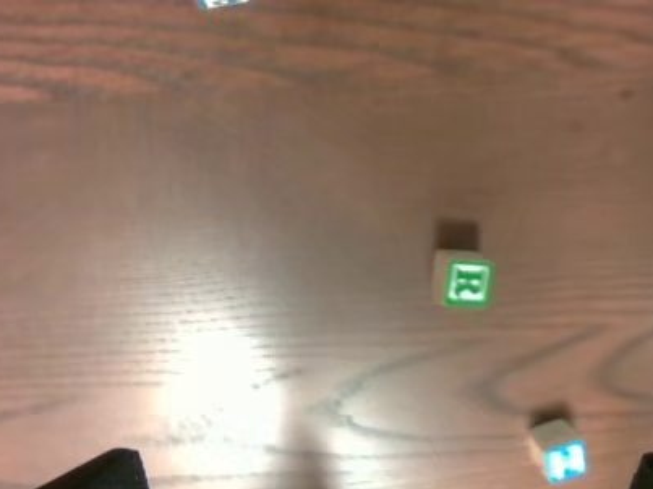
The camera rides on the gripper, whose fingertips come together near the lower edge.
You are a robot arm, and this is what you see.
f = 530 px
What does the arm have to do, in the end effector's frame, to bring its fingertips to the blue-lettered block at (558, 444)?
right by 127 mm, down by 195 mm, forward by 224 mm

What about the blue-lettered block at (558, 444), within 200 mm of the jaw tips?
nope

